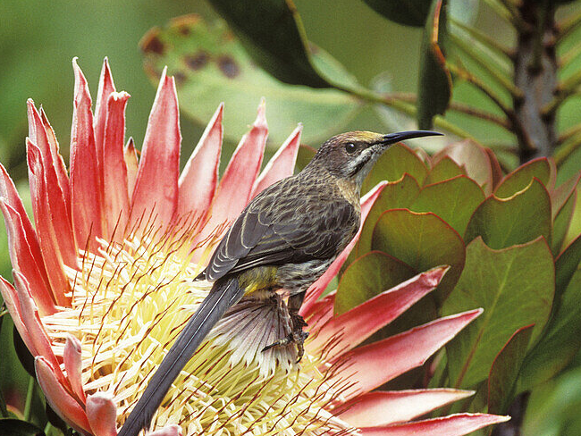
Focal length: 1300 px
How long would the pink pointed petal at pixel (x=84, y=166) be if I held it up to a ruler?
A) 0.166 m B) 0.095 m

B) 0.095 m

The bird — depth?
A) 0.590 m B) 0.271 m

A) 0.590 m

